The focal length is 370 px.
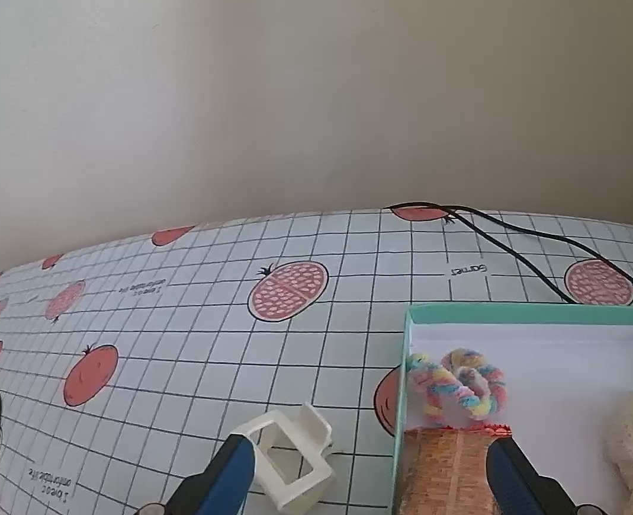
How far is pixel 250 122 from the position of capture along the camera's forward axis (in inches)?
16.49

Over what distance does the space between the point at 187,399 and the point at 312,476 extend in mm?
120

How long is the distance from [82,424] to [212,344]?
134 mm

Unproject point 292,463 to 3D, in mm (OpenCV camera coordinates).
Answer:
(-16, 111, 177)

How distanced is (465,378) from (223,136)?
0.397 metres

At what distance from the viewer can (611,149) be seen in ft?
1.020

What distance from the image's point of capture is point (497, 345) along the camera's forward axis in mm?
198

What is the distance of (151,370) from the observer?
257 mm

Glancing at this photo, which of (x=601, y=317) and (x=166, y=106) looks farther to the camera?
(x=166, y=106)

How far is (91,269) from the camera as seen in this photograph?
0.425m

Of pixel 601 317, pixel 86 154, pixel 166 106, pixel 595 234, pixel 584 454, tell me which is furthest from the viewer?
pixel 86 154

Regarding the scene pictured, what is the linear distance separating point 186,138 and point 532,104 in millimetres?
412

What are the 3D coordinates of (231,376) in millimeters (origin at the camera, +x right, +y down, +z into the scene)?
(-59, 78, 235)

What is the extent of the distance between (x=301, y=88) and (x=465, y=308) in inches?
12.04

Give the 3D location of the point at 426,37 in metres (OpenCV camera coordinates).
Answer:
(0.100, -0.235, 0.315)

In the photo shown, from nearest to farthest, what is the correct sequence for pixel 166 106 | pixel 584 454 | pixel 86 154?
pixel 584 454 < pixel 166 106 < pixel 86 154

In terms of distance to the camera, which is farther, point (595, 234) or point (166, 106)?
point (166, 106)

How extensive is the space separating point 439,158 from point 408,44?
13.9 centimetres

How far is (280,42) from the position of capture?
1.155 ft

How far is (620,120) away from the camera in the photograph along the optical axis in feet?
0.940

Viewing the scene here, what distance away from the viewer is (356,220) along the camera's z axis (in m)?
0.346

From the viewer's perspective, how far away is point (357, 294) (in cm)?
26.9

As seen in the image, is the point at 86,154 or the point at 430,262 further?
the point at 86,154
